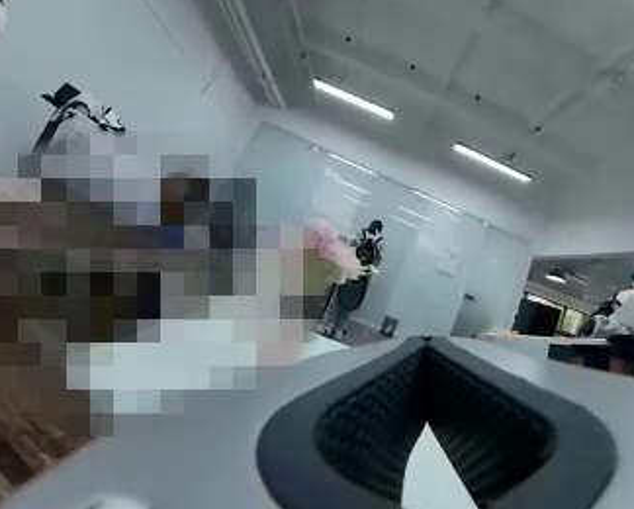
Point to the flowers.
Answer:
[327,249]

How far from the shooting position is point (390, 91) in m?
4.27

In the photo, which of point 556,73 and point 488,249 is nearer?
point 556,73

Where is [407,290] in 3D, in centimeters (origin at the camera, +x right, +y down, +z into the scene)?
(141.7, 61.6, 465.9)

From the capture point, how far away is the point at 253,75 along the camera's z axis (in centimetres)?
454.8

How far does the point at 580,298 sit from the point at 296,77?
6990 mm

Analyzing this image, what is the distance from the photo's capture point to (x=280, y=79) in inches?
183.40

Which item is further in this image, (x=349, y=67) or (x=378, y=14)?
(x=349, y=67)

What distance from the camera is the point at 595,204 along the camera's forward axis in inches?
119.92

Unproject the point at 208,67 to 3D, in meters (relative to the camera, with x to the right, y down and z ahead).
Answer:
(-1.588, -2.322, 3.579)

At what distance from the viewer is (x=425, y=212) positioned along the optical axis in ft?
15.45

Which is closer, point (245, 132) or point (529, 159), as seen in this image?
point (529, 159)

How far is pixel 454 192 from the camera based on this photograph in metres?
4.66

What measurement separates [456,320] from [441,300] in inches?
17.01

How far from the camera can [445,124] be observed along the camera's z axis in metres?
4.43

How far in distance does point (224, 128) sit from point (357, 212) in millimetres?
2514

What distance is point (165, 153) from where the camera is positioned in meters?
3.66

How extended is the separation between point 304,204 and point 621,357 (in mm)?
4945
